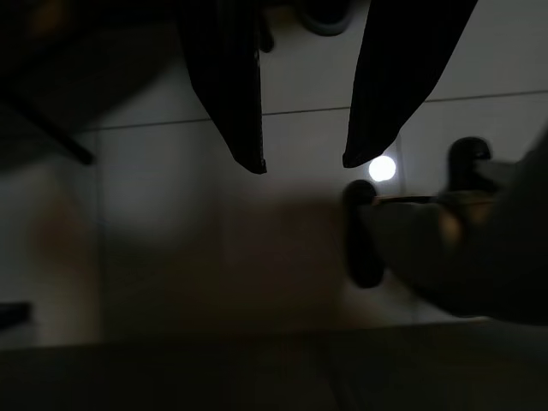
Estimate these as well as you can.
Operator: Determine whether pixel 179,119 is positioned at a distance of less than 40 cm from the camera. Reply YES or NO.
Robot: NO
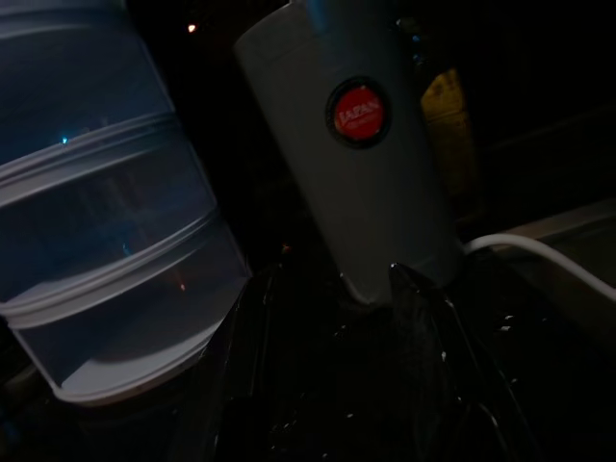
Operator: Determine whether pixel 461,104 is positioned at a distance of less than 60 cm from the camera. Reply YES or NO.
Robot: YES
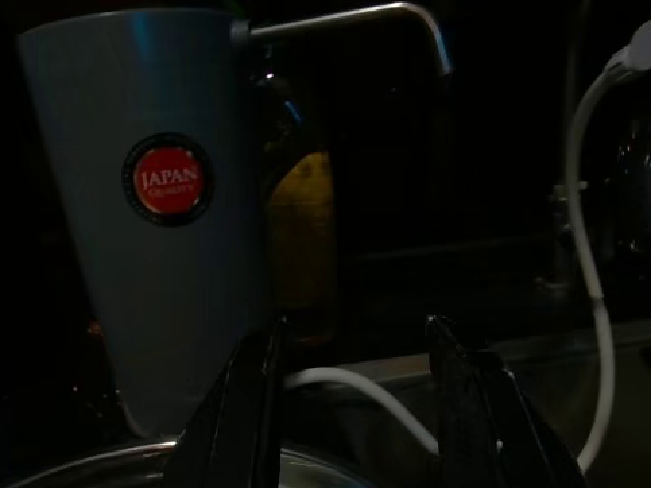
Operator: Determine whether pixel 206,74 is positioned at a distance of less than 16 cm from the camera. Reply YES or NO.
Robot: NO
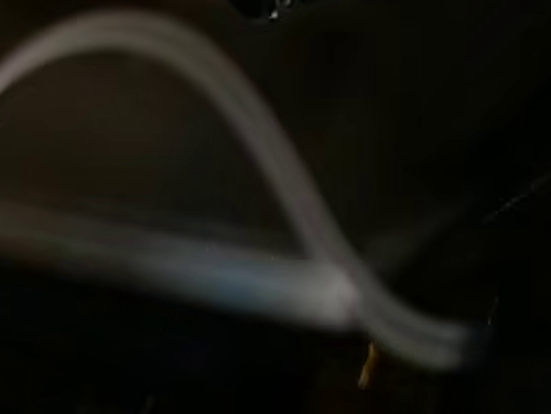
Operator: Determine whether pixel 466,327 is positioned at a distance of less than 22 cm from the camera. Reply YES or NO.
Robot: NO
